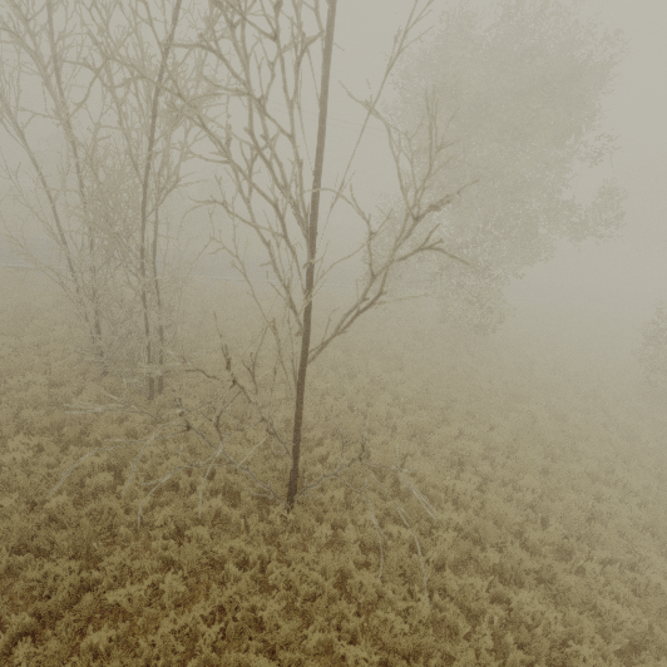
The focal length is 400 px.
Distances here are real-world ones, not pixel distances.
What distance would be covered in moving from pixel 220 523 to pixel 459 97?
15141 mm

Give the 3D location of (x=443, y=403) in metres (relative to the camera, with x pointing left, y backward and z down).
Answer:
(-3.77, -13.55, 2.42)

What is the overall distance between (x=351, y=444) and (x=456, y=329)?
39.7 feet

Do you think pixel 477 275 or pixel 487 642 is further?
pixel 477 275

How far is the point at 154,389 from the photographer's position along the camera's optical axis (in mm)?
12142

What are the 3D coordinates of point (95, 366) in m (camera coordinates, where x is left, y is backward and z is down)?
(7.41, -12.63, 1.09)

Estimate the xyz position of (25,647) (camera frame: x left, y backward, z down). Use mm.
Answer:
(4316, -5478, 4425)

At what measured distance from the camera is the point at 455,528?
8990 mm

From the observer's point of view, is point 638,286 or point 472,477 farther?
point 638,286

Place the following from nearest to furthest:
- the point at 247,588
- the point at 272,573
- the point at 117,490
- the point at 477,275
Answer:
the point at 247,588 → the point at 272,573 → the point at 117,490 → the point at 477,275

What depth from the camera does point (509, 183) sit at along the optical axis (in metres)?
16.0

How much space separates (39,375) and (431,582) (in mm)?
11942

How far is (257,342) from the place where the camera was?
1591 centimetres

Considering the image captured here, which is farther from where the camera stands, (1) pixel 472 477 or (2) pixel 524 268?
(2) pixel 524 268

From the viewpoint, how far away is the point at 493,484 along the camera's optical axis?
10080 mm

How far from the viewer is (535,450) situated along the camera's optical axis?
39.4 feet

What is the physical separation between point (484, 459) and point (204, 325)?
12169 millimetres

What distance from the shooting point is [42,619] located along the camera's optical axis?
616cm

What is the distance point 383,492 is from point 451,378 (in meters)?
7.09

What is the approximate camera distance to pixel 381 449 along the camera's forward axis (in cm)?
1068

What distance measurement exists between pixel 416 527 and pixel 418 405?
5850 millimetres

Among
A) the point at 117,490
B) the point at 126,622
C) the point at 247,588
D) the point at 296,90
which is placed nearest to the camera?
the point at 296,90
